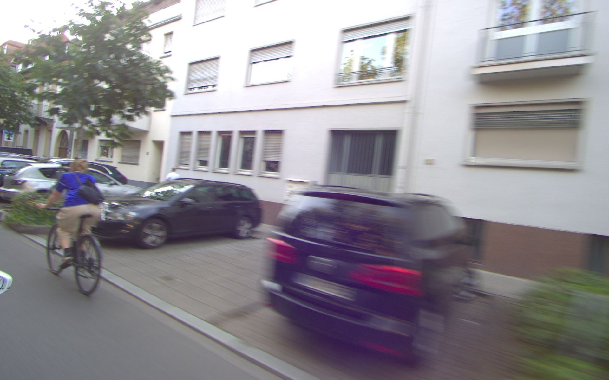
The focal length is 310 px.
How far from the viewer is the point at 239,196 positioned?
854 centimetres

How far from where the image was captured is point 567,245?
682 cm

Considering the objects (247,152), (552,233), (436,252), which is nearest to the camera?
(436,252)

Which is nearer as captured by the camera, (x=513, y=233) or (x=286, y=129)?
(x=513, y=233)

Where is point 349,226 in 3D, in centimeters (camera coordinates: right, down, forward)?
(48, 29, 345)

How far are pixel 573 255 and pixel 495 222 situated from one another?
156cm

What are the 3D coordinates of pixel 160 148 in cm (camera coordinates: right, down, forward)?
(-786, -262, 1698)

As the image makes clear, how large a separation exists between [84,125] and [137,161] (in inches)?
337

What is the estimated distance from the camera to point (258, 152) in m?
12.2

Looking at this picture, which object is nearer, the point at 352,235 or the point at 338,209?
the point at 352,235

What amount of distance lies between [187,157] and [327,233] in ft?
43.3

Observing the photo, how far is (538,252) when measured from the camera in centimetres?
709

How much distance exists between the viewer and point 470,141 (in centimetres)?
810

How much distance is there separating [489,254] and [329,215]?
5.74 meters

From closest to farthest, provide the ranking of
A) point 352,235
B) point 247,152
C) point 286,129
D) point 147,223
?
point 352,235 → point 147,223 → point 286,129 → point 247,152

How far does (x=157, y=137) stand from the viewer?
53.1ft

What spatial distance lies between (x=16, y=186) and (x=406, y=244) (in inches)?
447

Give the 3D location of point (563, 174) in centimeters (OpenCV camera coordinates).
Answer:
(573, -51, 696)

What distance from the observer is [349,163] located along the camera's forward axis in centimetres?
1218

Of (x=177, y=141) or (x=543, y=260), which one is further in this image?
(x=177, y=141)

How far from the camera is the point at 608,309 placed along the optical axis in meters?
3.39

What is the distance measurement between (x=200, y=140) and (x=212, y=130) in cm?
104

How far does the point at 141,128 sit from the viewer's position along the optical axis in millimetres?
16281
